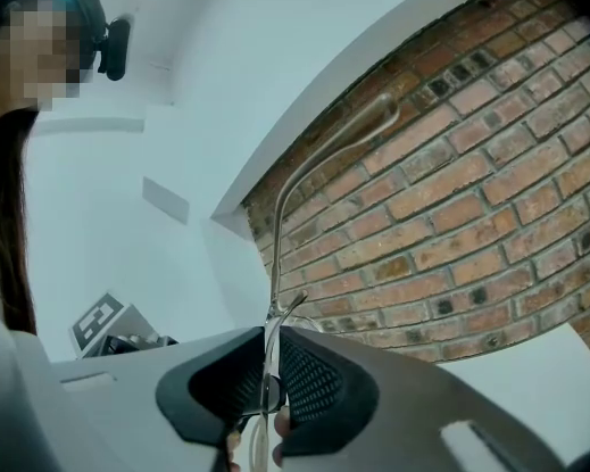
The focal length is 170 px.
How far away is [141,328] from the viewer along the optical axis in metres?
0.105

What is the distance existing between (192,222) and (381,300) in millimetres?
682

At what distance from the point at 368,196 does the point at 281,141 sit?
0.842 feet

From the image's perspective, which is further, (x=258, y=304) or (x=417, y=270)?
(x=258, y=304)

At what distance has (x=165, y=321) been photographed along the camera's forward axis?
43.3cm

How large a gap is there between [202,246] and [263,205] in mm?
277

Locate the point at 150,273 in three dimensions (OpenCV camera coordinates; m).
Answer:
(-0.495, 0.126, 0.466)

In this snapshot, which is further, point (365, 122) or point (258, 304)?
point (258, 304)

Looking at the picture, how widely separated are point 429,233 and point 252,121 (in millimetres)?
475

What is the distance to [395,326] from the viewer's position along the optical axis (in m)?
0.365

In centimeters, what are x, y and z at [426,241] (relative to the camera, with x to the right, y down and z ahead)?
(27.6, 0.9, 31.8)

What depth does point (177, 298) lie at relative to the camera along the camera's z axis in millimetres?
482

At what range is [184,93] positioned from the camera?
0.661 metres

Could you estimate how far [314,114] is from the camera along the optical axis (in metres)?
0.375

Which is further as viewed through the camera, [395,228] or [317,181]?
[317,181]

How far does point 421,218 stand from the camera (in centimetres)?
32.3

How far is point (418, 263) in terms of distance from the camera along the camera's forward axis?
331mm

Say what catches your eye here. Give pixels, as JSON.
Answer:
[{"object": "glasses", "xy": [279, 206]}]
